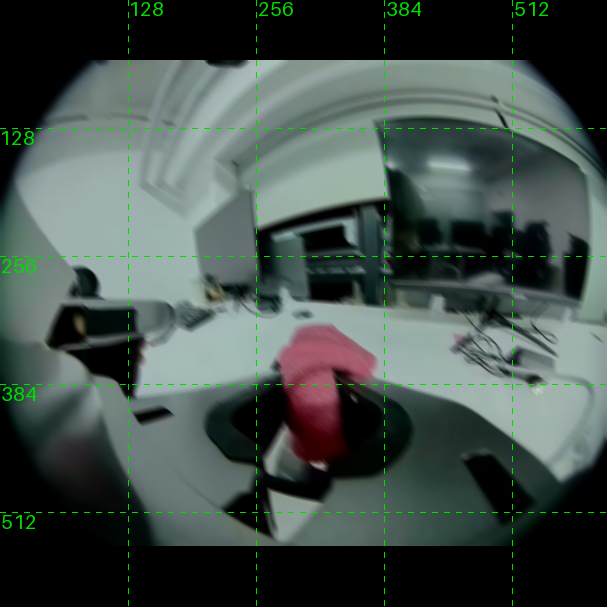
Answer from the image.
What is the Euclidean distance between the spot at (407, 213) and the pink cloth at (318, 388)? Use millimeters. 308
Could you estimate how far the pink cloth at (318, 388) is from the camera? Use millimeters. 83
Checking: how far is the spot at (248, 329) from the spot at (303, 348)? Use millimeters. 358
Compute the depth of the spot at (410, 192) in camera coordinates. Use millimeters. 190
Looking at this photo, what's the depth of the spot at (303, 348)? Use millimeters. 99
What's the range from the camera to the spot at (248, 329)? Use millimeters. 404
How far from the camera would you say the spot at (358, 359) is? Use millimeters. 100
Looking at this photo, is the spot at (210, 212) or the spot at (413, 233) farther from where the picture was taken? spot at (210, 212)
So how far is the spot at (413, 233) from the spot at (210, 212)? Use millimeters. 1262
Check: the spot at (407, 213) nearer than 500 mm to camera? Yes
